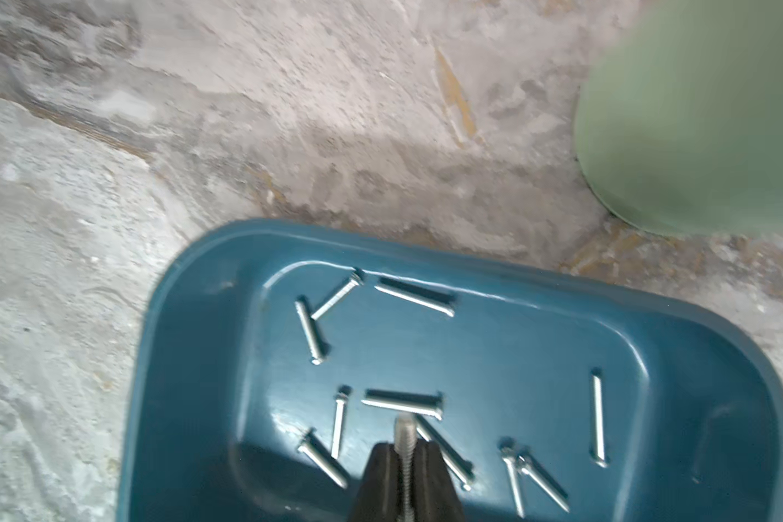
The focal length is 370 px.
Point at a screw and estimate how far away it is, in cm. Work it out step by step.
Position in the image: (354, 280)
Edge pixels: (314, 320), (359, 275)
Apparent size = sqrt((359 - 314)**2 + (320 - 275)**2) = 64 px
Actual size ~ 3.4 cm
Depth = focal length * actual size / apparent size = 370 * 3.4 / 64 = 19.7 cm
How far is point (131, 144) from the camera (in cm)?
21.7
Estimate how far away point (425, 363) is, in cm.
20.3
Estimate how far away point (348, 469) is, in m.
0.206
